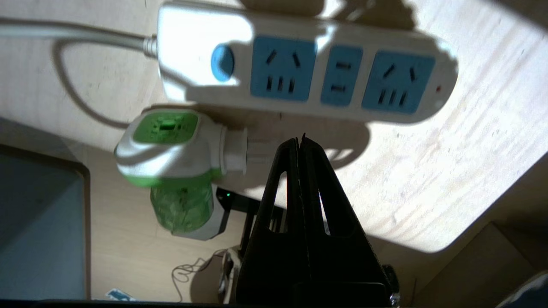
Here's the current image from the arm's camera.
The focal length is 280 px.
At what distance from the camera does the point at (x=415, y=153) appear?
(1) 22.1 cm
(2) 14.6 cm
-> (1)
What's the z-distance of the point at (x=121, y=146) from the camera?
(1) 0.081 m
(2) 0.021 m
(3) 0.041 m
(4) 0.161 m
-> (4)
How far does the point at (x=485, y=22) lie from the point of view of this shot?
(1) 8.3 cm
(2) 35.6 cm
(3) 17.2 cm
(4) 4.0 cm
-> (3)
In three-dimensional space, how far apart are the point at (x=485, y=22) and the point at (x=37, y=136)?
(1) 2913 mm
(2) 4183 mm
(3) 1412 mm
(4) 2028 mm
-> (3)
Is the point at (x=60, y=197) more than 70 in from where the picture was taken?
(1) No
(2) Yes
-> (1)
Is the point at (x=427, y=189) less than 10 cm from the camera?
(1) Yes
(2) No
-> (2)
